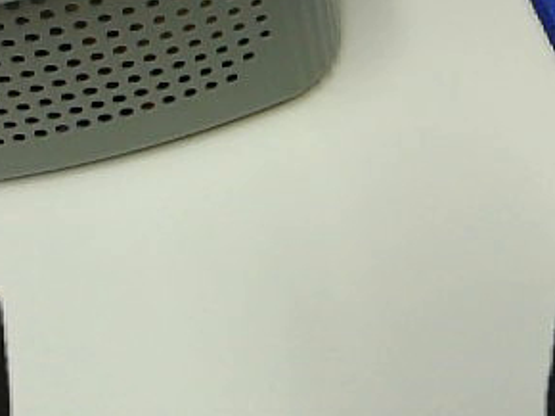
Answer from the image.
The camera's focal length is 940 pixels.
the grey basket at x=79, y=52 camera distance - 39.6 centimeters
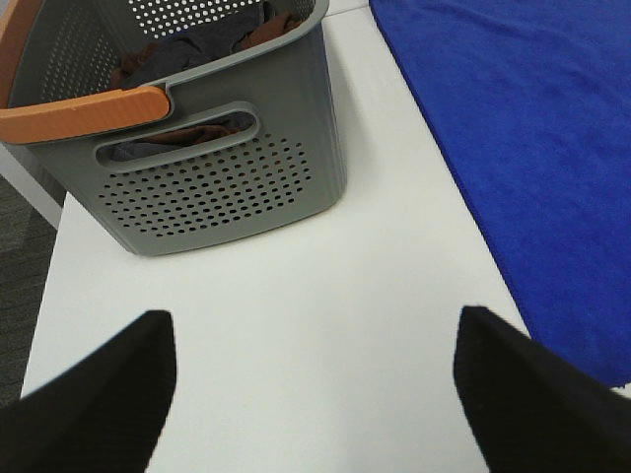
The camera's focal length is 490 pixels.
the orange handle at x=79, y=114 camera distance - 31.7 centimeters
